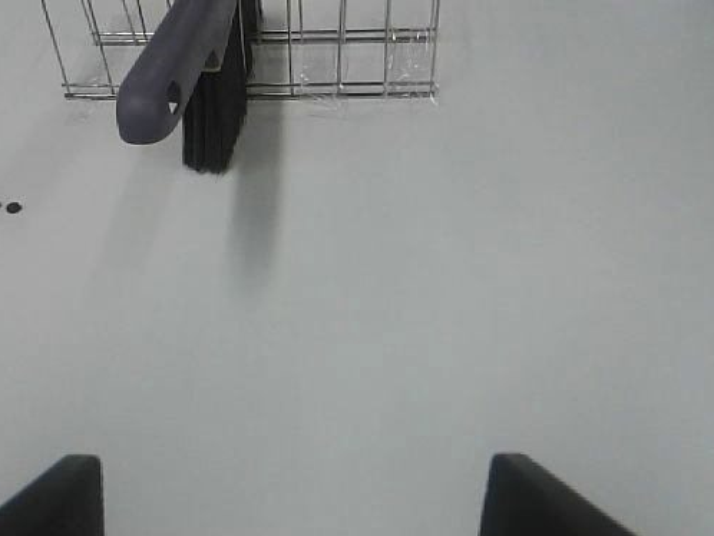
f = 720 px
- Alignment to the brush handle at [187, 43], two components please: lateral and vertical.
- left: 49 mm / up: 72 mm
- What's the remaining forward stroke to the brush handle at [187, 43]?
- 308 mm
